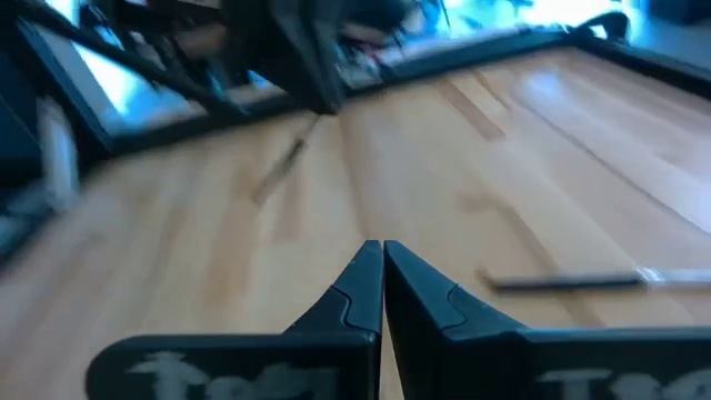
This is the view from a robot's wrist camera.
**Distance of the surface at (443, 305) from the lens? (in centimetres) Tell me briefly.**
That's 6.7 centimeters.

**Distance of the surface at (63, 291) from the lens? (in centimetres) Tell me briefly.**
That's 32.9 centimeters.

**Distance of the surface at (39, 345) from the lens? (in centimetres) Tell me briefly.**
That's 28.3 centimeters.

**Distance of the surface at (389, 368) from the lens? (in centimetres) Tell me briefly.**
That's 20.9 centimeters.

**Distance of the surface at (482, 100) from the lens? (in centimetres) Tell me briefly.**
That's 44.8 centimeters.

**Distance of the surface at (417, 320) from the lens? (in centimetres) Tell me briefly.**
That's 7.2 centimeters.

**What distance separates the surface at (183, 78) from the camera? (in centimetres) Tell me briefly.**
The surface at (183, 78) sits about 50.5 centimeters away.

